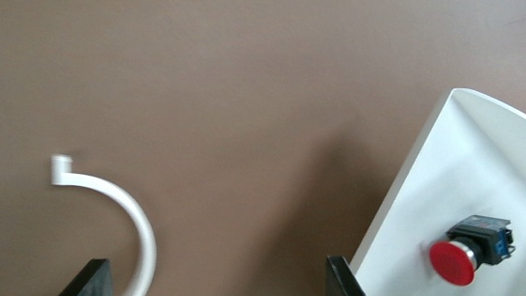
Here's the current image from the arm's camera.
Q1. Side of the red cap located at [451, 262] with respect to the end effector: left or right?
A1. Right.

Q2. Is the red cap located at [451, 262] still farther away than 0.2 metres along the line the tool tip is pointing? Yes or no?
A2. No.

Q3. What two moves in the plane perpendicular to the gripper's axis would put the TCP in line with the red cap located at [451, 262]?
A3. Right 0.191 metres, down 0.067 metres.

